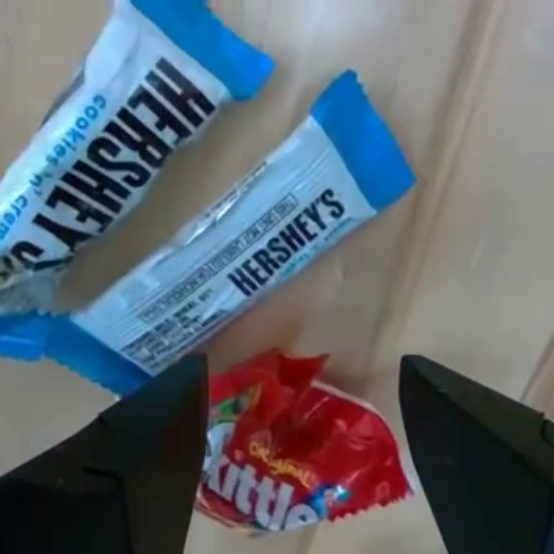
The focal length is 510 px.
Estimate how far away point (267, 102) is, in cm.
11.3
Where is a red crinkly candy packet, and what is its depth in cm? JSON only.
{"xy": [303, 468], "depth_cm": 13.5}
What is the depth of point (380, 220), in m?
0.128
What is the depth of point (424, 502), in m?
0.175
